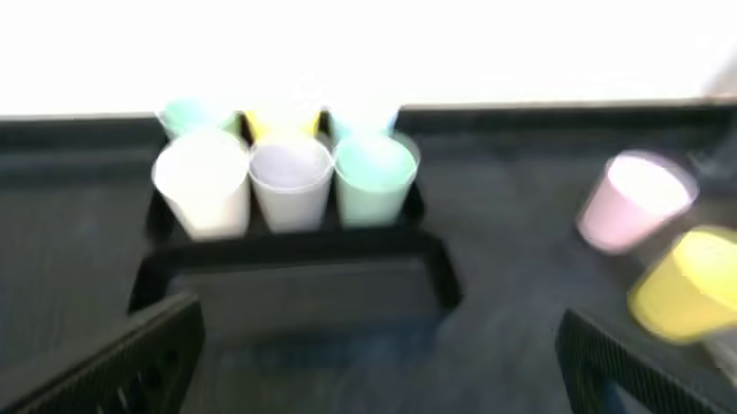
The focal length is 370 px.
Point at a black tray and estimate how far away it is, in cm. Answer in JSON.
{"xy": [282, 285], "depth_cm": 34.3}
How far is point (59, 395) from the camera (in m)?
0.063
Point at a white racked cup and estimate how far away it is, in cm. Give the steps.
Location: (200, 167)
Opposite edges: (200, 131), (200, 238)
Size in pixels = 238 - 131 = 107 px
Real size: about 9.9 cm
Depth = focal length * real size / size in pixels = 370 * 9.9 / 107 = 34.2 cm
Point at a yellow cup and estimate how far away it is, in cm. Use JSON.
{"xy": [684, 294], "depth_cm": 31.4}
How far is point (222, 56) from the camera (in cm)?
39.2
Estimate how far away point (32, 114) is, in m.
0.393
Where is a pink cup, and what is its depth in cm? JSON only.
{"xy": [646, 191], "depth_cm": 39.5}
